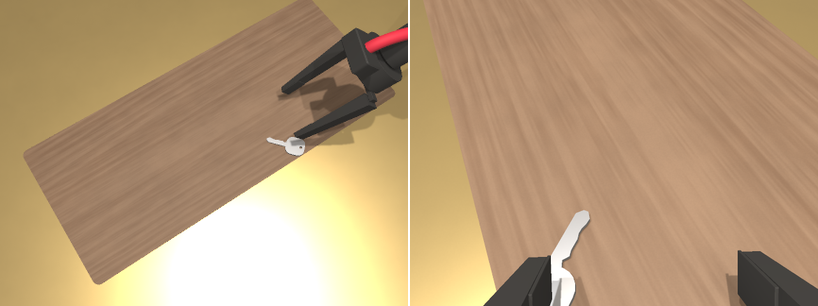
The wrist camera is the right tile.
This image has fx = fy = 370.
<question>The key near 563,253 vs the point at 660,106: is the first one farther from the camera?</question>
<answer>no</answer>
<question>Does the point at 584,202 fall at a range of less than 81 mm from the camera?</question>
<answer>no</answer>
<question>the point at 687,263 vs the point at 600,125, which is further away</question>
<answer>the point at 600,125</answer>
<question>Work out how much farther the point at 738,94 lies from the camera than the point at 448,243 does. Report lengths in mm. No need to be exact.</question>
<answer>~49 mm</answer>
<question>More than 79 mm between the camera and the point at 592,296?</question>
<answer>yes</answer>
